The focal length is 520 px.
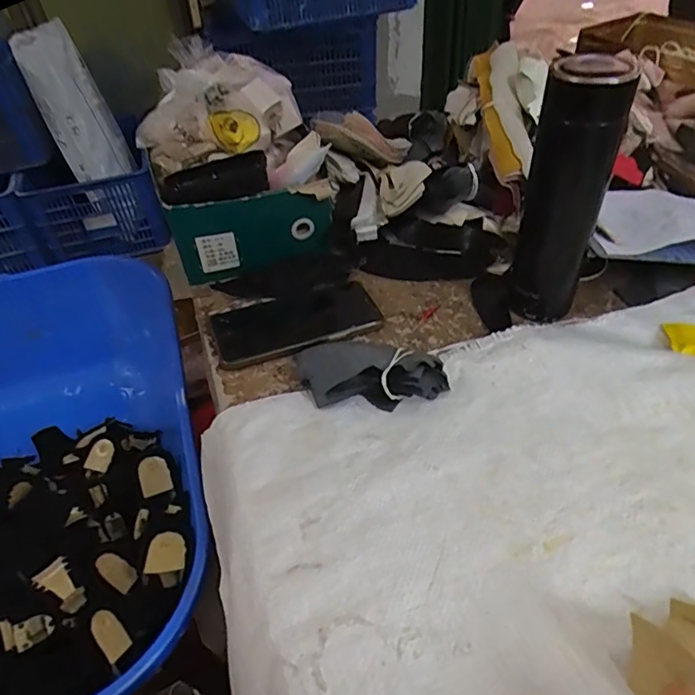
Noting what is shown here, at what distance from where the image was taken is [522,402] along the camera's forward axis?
44.4cm

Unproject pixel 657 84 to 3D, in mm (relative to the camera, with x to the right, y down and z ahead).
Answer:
(388, -329, 648)

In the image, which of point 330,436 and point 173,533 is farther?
point 173,533

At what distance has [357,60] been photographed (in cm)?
199.7

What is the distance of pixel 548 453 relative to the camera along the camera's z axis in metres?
0.404

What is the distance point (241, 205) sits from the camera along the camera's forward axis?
53.6 cm

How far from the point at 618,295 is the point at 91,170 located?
1934mm

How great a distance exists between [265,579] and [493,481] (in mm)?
178

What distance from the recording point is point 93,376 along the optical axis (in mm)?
811

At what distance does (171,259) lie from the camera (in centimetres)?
125.2

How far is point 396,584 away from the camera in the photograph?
0.334 m

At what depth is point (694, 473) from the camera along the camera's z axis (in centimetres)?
39.1

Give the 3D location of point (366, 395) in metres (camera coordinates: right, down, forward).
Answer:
(0.017, 0.041, 0.441)

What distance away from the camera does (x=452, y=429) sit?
421 mm

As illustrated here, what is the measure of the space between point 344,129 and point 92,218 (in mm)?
1390

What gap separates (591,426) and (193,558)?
34.9 cm

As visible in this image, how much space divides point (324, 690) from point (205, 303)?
38.6 centimetres

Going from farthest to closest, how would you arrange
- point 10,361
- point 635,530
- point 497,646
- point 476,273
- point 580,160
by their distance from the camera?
point 10,361 > point 476,273 > point 580,160 > point 635,530 > point 497,646

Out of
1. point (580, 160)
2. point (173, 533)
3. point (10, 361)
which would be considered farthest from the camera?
point (10, 361)

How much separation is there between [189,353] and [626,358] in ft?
2.690

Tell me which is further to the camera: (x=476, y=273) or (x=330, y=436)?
(x=476, y=273)

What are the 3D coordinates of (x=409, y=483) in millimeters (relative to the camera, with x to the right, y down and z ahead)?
(46, 102, 387)
